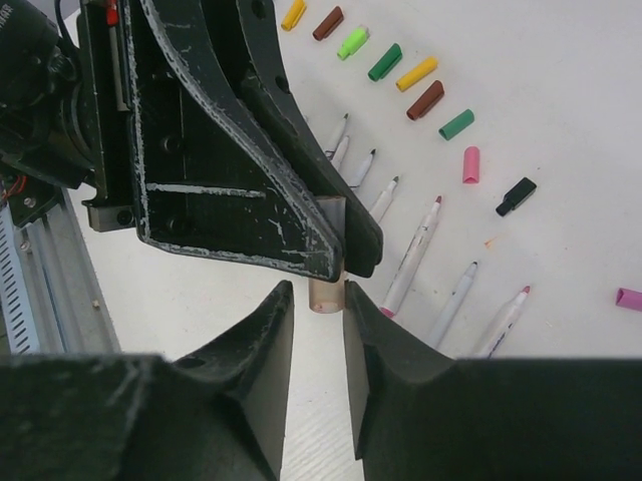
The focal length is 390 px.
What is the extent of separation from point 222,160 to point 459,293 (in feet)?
0.737

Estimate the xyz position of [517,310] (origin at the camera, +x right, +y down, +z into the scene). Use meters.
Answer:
(0.141, 0.048, 0.281)

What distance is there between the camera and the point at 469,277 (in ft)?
0.987

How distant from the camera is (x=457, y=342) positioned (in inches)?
11.48

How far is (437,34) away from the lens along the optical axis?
390 mm

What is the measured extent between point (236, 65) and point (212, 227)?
64 millimetres

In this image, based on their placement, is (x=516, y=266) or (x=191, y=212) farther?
(x=516, y=266)

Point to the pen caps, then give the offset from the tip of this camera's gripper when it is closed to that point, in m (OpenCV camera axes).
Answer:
[416,73], offset (0.092, -0.180, 0.223)

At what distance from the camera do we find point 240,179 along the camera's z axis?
133 mm

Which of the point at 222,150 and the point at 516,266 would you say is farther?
the point at 516,266

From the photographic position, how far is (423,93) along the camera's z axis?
14.23 inches

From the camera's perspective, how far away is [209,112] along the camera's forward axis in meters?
0.125

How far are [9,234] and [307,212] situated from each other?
0.539 meters

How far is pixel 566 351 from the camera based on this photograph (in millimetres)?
269

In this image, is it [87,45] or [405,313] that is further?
[405,313]

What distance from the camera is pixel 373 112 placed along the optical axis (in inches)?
15.00

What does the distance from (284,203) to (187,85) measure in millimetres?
50

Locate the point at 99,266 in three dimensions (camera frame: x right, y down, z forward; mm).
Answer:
(-243, 25, 422)
